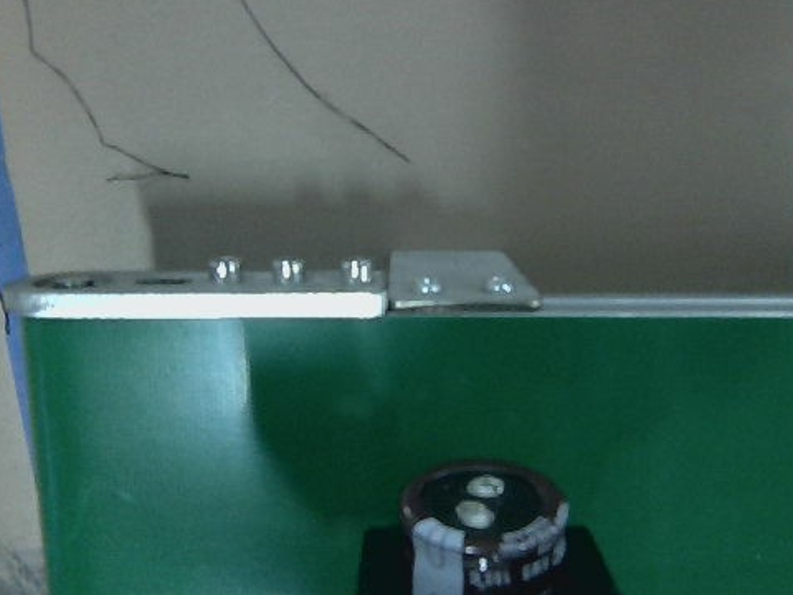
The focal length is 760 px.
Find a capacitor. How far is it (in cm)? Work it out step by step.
Pixel: (483, 519)
Opposite edges: (413, 577), (557, 577)
Apparent size = 557 − 413 = 144 px
Real size ≈ 2.5 cm
Distance = focal length × real size / apparent size = 760 × 2.5 / 144 = 13.2 cm
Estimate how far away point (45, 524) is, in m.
0.172
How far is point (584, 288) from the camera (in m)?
0.234
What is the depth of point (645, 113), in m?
0.226
